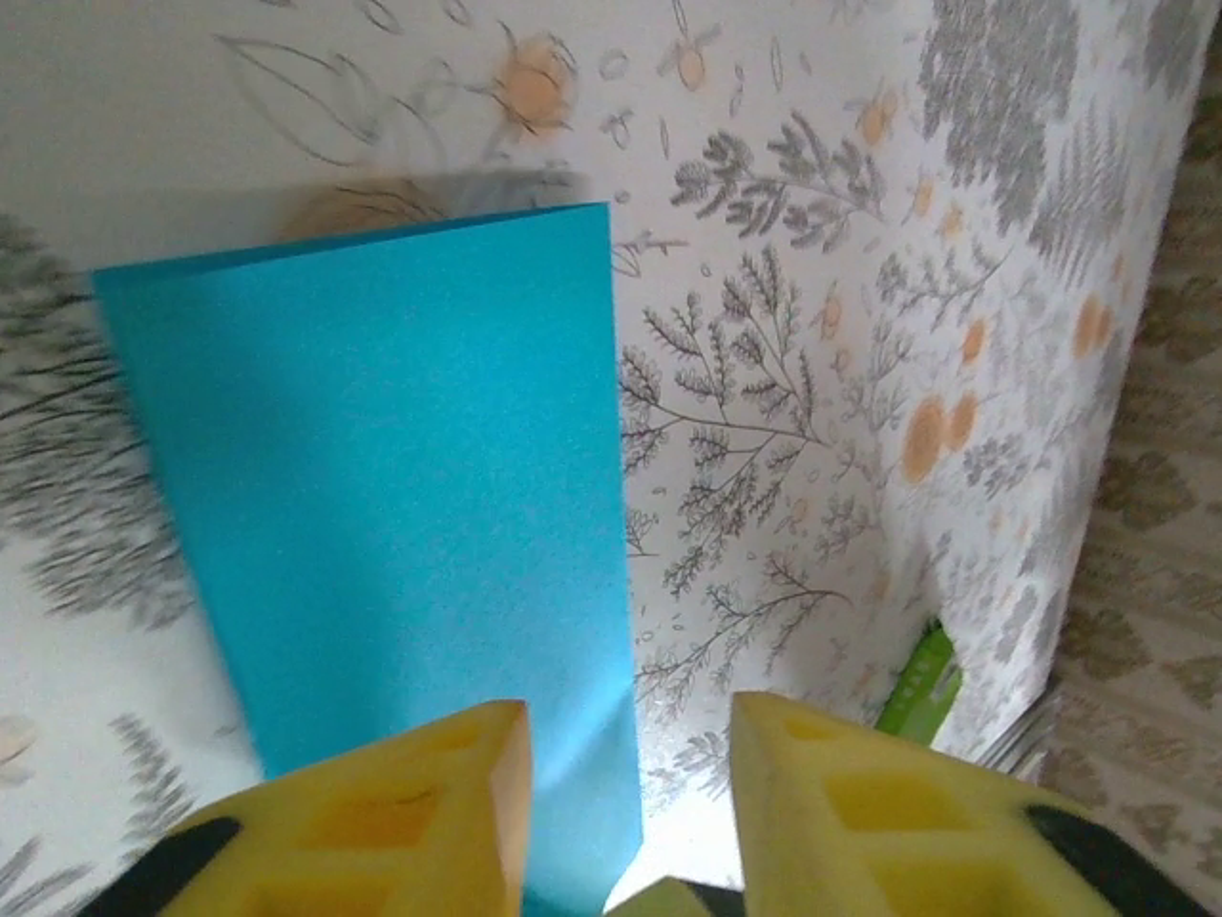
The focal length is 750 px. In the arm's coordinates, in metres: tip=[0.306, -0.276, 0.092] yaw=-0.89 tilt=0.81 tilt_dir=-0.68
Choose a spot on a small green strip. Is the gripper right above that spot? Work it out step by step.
Small green strip: pixel (921, 679)
Going straight down, the gripper lands at: (374, 574)
Offset right in the picture ≈ 0.278 m
Offset up in the picture ≈ -0.159 m
Picture right, in the arm's axes = (cos(yaw), sin(yaw)) = (cos(-0.89), sin(-0.89)) = (0.629, -0.777)
Picture up, in the arm's axes = (-sin(yaw), cos(yaw)) = (0.777, 0.629)
Move = offset right × picture right + offset up × picture up = 0.278 × (0.629, -0.777) + (-0.159) × (0.777, 0.629) = (0.051, -0.316) m
New position = tip + move = (0.306, -0.276) + (0.051, -0.316) = (0.357, -0.592) m
Distance to move = √(0.051² + (-0.316)²) = 0.320 m
Lined up (within 0.02 m)? 0.320 ≥ 0.02, so no
